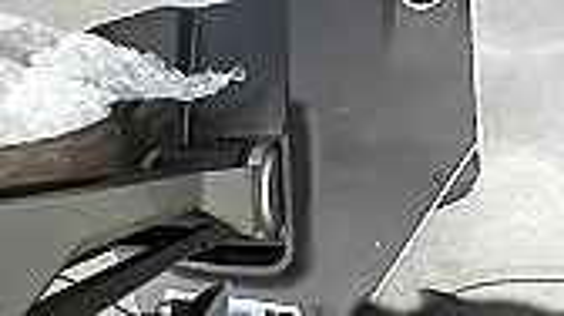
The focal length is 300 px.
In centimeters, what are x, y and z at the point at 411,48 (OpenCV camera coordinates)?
(16.1, -13.6, 37.6)

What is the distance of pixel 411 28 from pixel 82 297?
417 mm

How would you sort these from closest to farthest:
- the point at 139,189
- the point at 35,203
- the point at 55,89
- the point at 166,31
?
1. the point at 35,203
2. the point at 139,189
3. the point at 55,89
4. the point at 166,31

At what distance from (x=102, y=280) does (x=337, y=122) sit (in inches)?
11.94

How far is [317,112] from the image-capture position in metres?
0.400

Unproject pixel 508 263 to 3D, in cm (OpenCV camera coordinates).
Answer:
(44.5, 20.8, 59.3)

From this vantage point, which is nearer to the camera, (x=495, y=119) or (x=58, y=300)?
(x=58, y=300)

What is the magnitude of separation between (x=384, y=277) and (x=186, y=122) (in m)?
0.367

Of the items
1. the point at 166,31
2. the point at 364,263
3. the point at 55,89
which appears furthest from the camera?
the point at 166,31

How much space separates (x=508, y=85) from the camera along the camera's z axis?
0.575 meters

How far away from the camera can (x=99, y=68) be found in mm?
308

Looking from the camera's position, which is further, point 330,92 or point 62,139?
point 330,92

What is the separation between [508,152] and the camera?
0.584 m

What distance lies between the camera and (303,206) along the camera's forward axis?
387mm

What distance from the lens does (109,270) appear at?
190 millimetres

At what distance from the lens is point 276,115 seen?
45.0 centimetres

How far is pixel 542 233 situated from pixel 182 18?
761 millimetres

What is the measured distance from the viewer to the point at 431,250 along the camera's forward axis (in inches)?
25.02

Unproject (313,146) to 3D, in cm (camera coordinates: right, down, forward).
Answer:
(4.2, -1.5, 39.6)

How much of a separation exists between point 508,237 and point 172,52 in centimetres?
70.6

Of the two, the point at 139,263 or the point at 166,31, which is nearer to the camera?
the point at 139,263

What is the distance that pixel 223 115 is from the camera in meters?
0.478

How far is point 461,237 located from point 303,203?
0.420m
